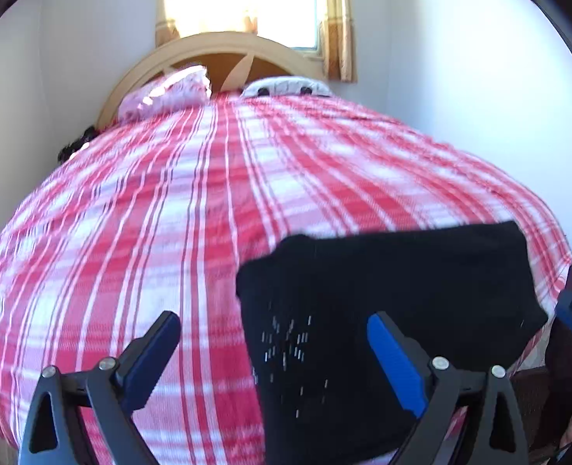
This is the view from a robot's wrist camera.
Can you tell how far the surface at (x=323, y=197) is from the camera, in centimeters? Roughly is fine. approximately 30 centimeters
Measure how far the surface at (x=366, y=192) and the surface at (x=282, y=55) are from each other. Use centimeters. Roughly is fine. approximately 175 centimeters
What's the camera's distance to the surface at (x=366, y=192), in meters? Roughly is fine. approximately 0.30 meters
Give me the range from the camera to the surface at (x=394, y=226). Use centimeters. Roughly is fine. approximately 24 centimeters
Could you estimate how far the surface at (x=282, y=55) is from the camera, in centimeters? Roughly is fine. approximately 146 centimeters
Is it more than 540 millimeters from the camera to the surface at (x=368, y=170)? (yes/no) no
